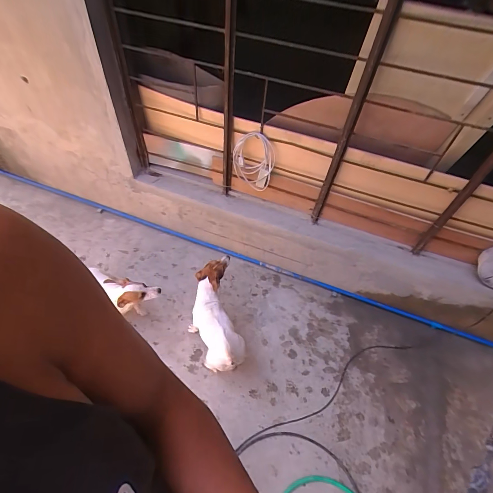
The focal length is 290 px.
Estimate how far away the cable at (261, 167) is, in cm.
146.2
